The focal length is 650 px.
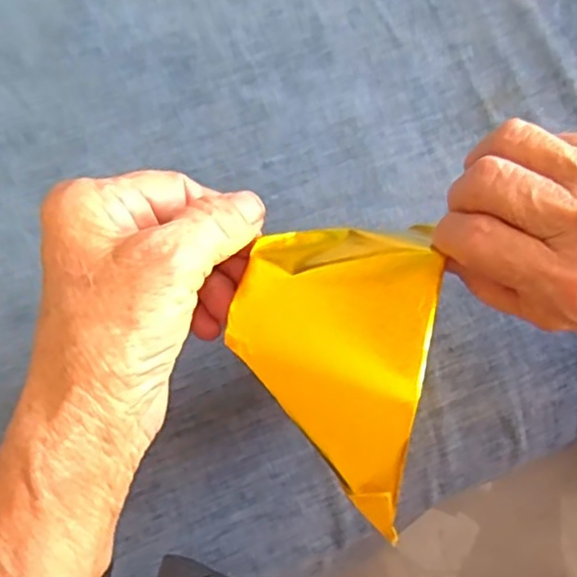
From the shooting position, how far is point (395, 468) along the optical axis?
237 millimetres

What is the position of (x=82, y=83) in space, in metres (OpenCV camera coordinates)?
(-0.119, -0.118, 0.411)

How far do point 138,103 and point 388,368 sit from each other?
0.244 m

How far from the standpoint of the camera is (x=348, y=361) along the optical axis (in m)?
0.248

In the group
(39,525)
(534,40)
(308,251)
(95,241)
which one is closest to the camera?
(39,525)

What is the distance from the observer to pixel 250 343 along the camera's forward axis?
0.256 m

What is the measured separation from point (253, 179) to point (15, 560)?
0.236 metres

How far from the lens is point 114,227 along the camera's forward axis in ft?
0.785

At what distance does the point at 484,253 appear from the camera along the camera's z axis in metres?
0.242

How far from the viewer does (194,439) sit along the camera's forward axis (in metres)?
0.323

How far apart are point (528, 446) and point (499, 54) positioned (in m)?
0.236

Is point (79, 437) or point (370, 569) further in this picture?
point (370, 569)

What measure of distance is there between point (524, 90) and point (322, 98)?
0.119 metres

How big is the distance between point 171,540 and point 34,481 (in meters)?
0.124

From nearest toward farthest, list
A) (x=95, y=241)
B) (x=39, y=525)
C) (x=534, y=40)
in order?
1. (x=39, y=525)
2. (x=95, y=241)
3. (x=534, y=40)

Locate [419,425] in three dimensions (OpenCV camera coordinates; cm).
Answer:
(6.7, 7.1, 32.4)

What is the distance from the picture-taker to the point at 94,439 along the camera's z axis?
218 millimetres

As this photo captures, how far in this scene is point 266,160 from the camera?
0.384m

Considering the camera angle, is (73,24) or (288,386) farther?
(73,24)

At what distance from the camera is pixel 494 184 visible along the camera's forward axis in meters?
0.239

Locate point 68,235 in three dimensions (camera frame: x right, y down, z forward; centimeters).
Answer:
(-7.4, -1.7, 23.3)

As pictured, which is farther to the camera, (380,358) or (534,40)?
(534,40)

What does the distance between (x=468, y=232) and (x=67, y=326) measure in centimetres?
14.7
